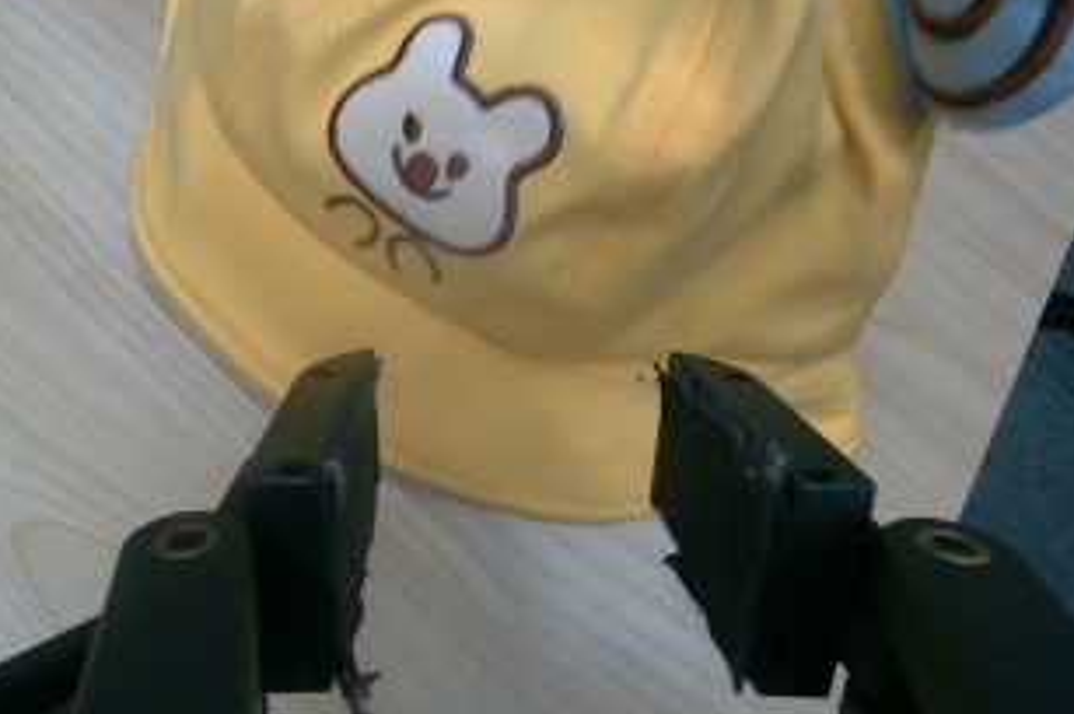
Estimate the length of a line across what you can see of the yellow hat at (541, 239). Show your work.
True span ≈ 17.9 cm
Edges: (138, 239), (904, 239)
Span in the image = 904 - 138 = 766 px
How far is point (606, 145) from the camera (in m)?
0.132
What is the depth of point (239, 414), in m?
0.192
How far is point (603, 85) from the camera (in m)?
0.132
